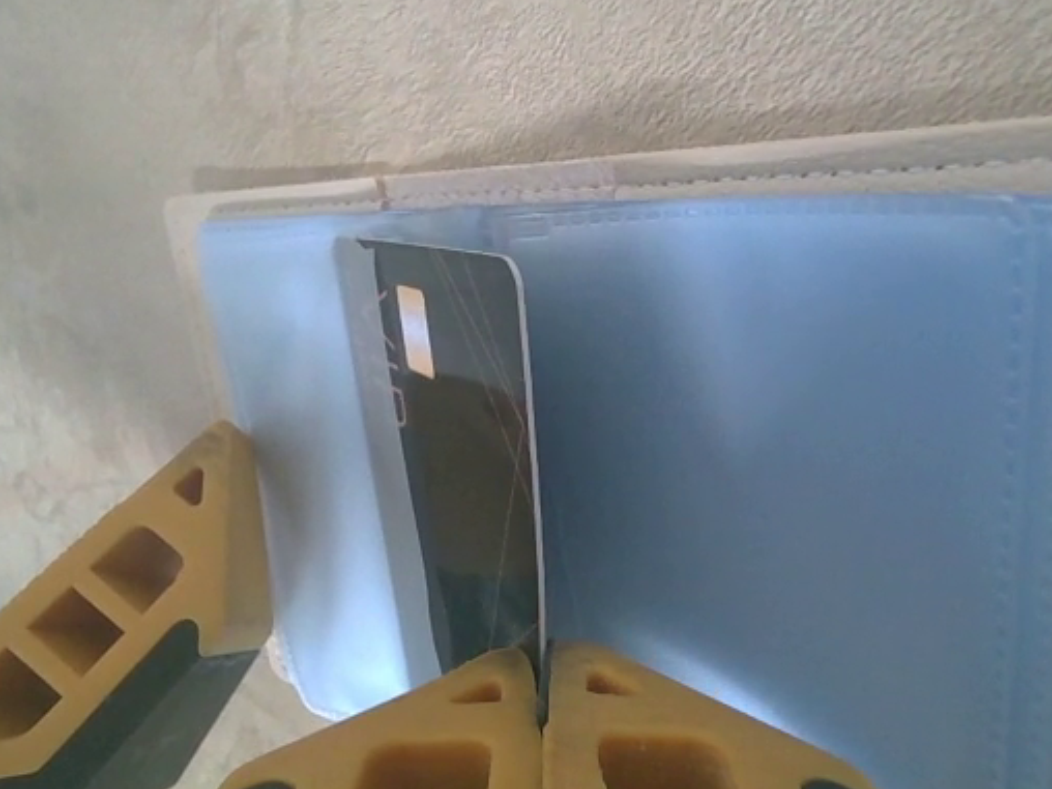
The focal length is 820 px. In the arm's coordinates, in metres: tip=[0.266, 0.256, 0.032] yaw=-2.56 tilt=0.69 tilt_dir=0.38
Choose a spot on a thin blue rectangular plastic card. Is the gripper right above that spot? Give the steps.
Thin blue rectangular plastic card: pixel (812, 406)
Where the gripper would land: (641, 611)
Offset right in the image ≈ 0.020 m
Offset up in the image ≈ 0.035 m
Image right, in the arm's axes = (cos(yaw), sin(yaw)) = (cos(-2.56), sin(-2.56)) = (-0.836, -0.549)
Image up, in the arm's axes = (-sin(yaw), cos(yaw)) = (0.549, -0.836)
Move = offset right × image right + offset up × image up = 0.020 × (-0.836, -0.549) + 0.035 × (0.549, -0.836) = (0.002, -0.040) m
Goal = tip + move = (0.266, 0.256) + (0.002, -0.040) = (0.268, 0.216) m
Distance to move = √(0.002² + (-0.040)²) = 0.040 m
Lined up (within 0.02 m)? 0.040 ≥ 0.02, so no
